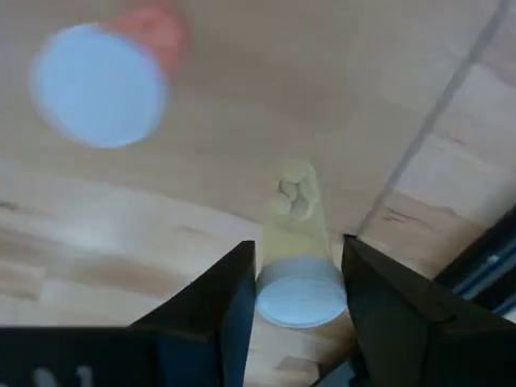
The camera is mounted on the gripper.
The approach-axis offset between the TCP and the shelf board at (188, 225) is 12.8 cm.
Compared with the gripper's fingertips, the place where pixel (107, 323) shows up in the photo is lower.
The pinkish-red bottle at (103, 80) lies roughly 7.2 cm from the fingertips.
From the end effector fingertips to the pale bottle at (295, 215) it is 1.3 cm.
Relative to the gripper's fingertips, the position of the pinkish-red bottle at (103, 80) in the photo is higher.
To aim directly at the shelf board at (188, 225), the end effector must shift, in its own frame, down.
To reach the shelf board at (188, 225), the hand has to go left.
